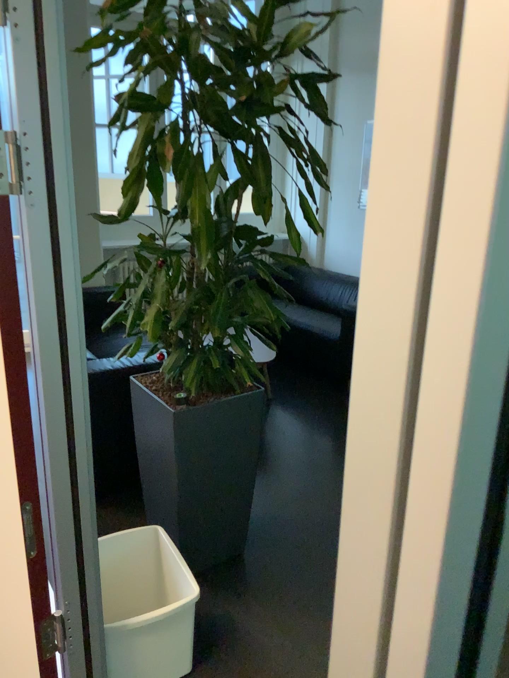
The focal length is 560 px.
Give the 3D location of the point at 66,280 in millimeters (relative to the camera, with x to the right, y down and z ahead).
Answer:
(-399, -108, 1198)

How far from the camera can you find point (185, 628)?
1741 millimetres

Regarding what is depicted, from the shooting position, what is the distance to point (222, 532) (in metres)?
2.26

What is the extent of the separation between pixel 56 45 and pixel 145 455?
1580 millimetres

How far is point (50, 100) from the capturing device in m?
1.08

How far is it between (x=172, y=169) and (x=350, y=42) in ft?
12.2

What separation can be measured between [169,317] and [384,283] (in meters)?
1.72

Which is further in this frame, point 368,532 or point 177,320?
point 177,320

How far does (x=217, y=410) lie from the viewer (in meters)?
2.03

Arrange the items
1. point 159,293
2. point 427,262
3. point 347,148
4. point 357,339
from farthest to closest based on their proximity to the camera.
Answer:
point 347,148 > point 159,293 > point 357,339 > point 427,262

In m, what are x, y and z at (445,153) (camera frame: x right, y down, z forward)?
(0.11, -0.10, 0.31)

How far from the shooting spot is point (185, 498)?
2086mm

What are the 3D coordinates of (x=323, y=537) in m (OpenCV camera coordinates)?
(0.30, 0.88, 2.40)

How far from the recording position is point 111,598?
6.19 feet

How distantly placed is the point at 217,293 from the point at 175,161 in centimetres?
47

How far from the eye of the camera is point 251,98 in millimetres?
1818

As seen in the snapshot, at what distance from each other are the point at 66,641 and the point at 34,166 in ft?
3.85

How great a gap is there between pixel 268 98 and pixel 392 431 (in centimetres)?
165

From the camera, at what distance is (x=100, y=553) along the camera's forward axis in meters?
2.06

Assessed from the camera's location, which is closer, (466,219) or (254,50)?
(466,219)

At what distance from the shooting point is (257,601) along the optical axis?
2080 mm

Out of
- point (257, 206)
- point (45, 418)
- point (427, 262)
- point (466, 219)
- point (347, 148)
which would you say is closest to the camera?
point (466, 219)
